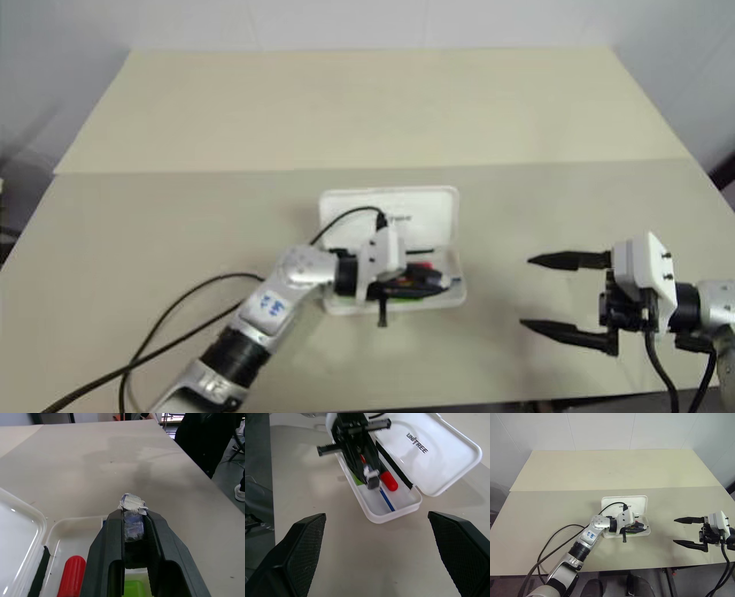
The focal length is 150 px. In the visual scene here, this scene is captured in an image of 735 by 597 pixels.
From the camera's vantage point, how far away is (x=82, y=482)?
22.7 centimetres

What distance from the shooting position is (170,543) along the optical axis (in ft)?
0.21

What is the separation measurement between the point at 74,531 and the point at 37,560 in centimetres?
3.9

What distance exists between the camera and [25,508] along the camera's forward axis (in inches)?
5.90

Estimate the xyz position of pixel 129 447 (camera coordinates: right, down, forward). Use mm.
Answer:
(15, -130, 334)

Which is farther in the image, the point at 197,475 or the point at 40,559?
the point at 197,475

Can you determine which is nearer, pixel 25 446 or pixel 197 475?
pixel 197 475

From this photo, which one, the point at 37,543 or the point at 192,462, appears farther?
the point at 192,462

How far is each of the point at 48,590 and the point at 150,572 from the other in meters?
0.09

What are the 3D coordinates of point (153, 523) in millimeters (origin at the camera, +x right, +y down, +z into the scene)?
(16, 9, 75)

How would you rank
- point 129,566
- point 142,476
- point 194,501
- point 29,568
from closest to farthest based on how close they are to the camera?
point 129,566 < point 29,568 < point 194,501 < point 142,476

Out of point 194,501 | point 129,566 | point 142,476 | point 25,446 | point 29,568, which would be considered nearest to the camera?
point 129,566

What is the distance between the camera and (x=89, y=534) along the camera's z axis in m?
0.15

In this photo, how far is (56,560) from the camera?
5.04 inches

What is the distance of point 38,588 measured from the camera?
11.2 centimetres

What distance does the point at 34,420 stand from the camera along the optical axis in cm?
98.1

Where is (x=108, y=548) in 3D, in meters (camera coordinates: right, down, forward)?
(-0.006, 0.018, 0.063)

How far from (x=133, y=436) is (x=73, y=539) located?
0.33m

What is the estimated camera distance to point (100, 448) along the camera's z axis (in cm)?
33.3

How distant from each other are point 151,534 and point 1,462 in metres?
0.35

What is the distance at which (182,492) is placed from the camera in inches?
7.94

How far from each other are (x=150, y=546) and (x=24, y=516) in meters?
0.13

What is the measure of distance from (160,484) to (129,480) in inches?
1.84
